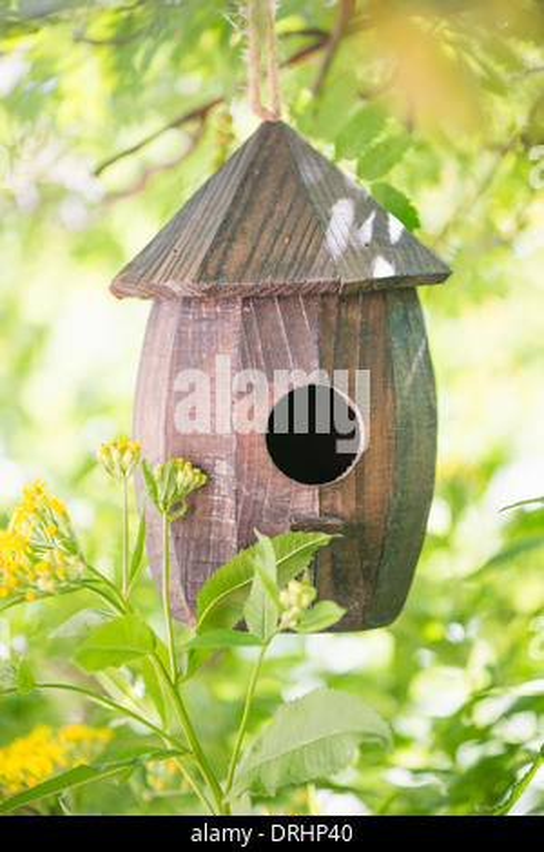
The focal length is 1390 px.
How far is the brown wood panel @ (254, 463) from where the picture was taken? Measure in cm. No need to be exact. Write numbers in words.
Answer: fifty-seven centimetres
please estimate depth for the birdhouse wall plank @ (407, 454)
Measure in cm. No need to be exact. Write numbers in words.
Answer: fifty-nine centimetres
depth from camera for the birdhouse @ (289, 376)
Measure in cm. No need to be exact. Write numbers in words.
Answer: fifty-seven centimetres
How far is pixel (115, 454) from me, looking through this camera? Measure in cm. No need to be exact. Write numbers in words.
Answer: fifty-five centimetres
